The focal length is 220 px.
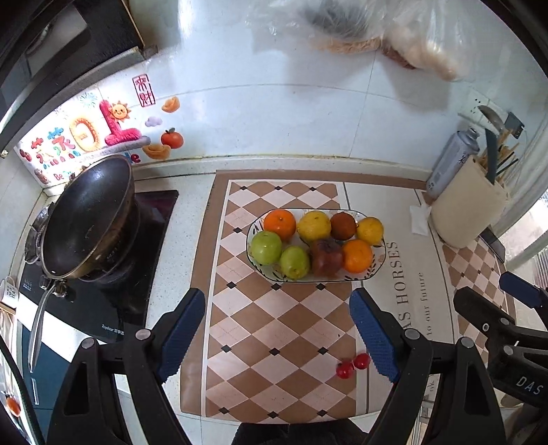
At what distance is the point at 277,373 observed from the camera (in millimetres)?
302

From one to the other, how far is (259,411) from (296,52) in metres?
0.64

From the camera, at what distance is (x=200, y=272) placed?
1.334 ft

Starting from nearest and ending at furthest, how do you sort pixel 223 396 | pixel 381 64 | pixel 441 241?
pixel 223 396, pixel 381 64, pixel 441 241

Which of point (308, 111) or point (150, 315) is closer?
point (150, 315)

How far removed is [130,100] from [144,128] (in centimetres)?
9.1

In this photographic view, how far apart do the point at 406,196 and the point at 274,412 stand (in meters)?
0.60

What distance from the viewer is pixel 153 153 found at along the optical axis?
0.51 metres

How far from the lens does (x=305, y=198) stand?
1.664ft

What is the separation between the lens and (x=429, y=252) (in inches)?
16.59

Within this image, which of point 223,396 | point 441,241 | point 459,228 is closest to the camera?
point 223,396

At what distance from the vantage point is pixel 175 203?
50.7 centimetres

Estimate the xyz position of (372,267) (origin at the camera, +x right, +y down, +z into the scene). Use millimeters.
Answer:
(194, 87, 384)

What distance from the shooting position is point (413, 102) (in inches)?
14.12

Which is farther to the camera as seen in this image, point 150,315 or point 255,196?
point 255,196

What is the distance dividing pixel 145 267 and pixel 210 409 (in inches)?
12.61

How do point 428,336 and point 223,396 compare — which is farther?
point 428,336

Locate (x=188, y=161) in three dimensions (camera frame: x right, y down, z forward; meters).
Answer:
(-0.230, -0.167, 0.531)

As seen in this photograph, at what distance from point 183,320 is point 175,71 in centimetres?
45.5

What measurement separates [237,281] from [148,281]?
19.8 centimetres

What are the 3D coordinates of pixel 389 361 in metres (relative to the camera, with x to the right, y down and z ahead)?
(0.044, 0.053, 0.061)

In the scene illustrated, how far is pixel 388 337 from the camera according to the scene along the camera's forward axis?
6.8cm

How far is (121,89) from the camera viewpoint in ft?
1.07
